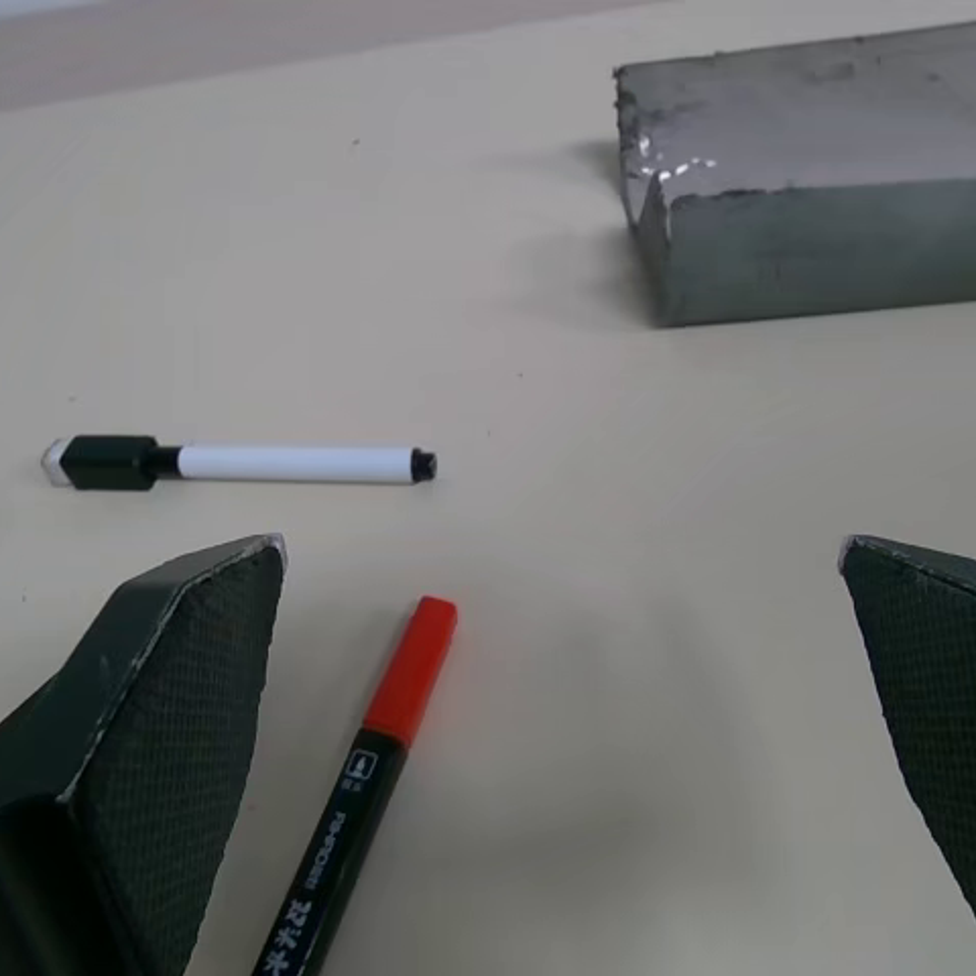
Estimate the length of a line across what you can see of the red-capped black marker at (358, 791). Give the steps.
Physical span ≈ 1.1 cm
Edge pixels: (336, 782), (386, 803)
Span in pixels = √((386 − 336)² + (803 − 782)²) = 54 px
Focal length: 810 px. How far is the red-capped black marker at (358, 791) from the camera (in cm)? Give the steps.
Depth = focal length × physical span / span in pixels = 810 × 1.1 / 54 = 16.5 cm
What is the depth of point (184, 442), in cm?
23.7
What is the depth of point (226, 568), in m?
0.09
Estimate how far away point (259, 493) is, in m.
0.22
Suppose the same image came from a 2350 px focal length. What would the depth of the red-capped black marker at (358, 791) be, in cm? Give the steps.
Depth = focal length × physical span / span in pixels = 2350 × 1.1 / 54 = 47.9 cm
